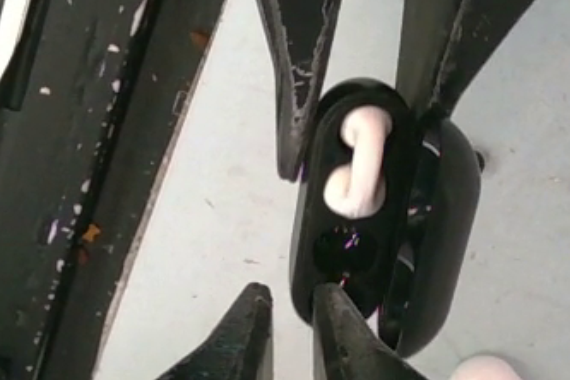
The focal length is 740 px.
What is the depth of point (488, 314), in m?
0.410
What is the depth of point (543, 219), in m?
0.390
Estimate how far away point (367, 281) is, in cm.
18.8
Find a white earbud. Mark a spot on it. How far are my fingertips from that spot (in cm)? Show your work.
Where the fingertips would meet: at (290, 295), depth: about 14.9 cm
White earbud: at (355, 192), depth: about 17.2 cm
Forward = object depth - fingertip depth = 17.2 - 14.9 = 2.3 cm
Right of the fingertips: about 1.5 cm
Down from the fingertips: about -2.1 cm
Straight-line distance = sqrt(forward^2 + right^2 + down^2) = sqrt(2.3^2 + 1.5^2 + (-2.1)^2) = 3.5 cm
